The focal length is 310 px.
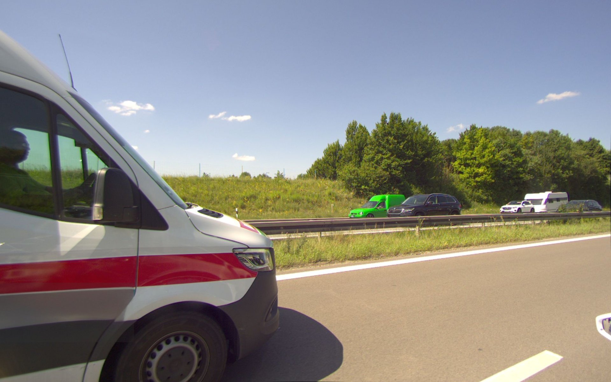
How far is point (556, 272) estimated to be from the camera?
6214 mm

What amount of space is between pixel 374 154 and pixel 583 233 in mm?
30333

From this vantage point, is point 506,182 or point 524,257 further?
point 506,182

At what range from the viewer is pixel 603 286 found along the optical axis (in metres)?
5.28

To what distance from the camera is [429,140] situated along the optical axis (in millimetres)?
44331

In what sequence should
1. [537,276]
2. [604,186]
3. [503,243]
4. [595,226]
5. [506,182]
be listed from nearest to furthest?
1. [537,276]
2. [503,243]
3. [595,226]
4. [506,182]
5. [604,186]

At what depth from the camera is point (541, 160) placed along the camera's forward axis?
58.6 meters

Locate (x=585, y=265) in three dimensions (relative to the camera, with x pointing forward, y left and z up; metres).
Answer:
(6.70, -5.93, -1.49)

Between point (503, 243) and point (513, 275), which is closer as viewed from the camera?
point (513, 275)

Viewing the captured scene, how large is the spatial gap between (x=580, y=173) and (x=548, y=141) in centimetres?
1148

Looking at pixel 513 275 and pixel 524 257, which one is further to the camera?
pixel 524 257

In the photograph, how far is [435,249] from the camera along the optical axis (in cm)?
840

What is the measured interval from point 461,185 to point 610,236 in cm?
4005

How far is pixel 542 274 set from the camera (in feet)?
19.6

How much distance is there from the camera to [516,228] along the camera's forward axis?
1217cm

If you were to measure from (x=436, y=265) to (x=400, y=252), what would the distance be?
148cm

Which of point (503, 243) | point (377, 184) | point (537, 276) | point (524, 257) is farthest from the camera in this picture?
point (377, 184)

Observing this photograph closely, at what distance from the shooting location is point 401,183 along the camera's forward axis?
42.9 m

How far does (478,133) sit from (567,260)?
169 ft

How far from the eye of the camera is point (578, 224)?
14233 mm

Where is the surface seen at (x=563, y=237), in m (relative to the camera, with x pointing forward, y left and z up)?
(11.22, -9.17, -1.51)

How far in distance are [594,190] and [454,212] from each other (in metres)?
85.3

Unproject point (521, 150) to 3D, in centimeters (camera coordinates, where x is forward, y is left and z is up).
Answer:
(5667, -3866, 751)
